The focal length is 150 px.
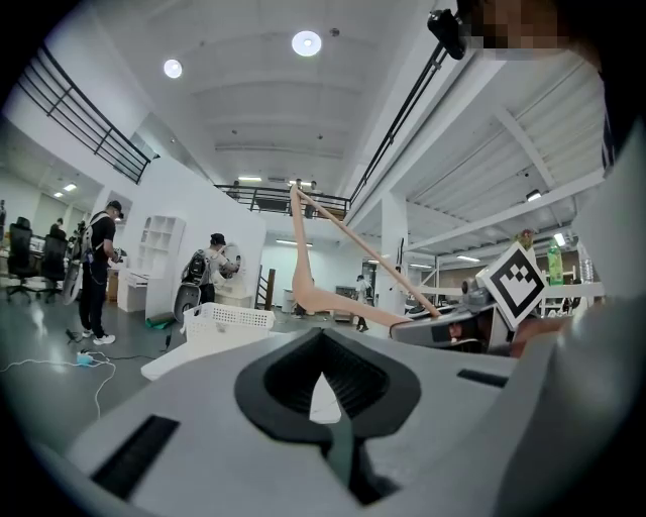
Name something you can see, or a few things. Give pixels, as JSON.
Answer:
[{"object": "hanger", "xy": [341, 301]}]

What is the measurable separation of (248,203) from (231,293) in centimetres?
341.1

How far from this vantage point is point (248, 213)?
2.567 metres

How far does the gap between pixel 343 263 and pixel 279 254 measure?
90.90 inches

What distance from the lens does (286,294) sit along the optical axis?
465.5 cm

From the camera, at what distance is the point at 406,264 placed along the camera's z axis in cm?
160.0

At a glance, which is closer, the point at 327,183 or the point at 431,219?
the point at 431,219

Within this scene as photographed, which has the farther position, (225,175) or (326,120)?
(225,175)

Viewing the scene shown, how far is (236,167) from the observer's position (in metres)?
6.056

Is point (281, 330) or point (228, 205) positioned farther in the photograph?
point (281, 330)

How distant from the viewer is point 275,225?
4218 millimetres

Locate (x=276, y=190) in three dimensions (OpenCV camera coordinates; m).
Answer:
(-1.368, -1.966, 4.250)

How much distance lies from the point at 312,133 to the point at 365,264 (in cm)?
501.1

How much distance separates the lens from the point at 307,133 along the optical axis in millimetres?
4363

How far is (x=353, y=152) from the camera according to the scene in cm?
441.2

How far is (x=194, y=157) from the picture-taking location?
396.8 centimetres

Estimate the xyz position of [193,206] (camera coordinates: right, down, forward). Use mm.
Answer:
(-2502, -965, 2373)

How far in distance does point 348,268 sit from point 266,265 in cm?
289.5
